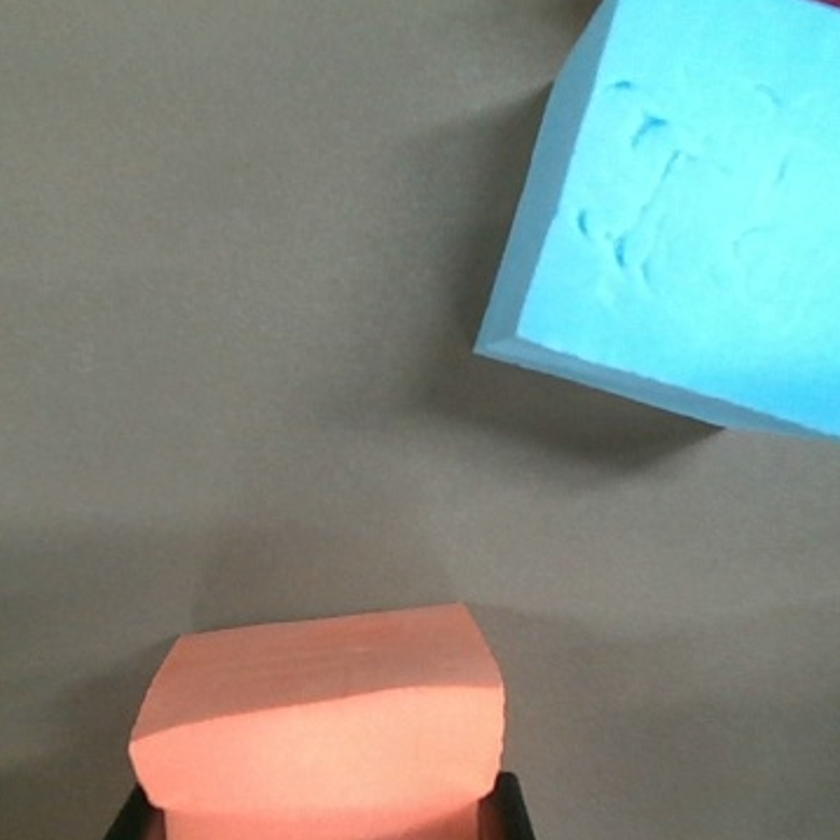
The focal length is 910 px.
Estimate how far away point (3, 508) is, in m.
0.199
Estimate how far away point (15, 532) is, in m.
0.199
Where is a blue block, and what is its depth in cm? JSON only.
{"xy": [752, 155], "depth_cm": 13.6}
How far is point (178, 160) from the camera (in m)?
0.192
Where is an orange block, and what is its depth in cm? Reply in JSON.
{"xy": [317, 761], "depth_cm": 13.9}
